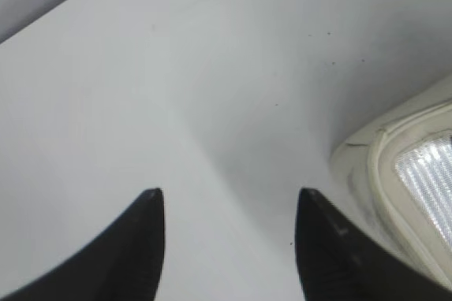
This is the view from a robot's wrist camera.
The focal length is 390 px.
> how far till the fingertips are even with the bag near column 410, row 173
Something like 0.111 meters.
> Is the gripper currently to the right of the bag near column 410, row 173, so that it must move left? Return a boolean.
false
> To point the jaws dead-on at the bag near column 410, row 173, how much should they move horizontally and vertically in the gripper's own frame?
The gripper should go 0.114 meters to the right and 0.049 meters down.
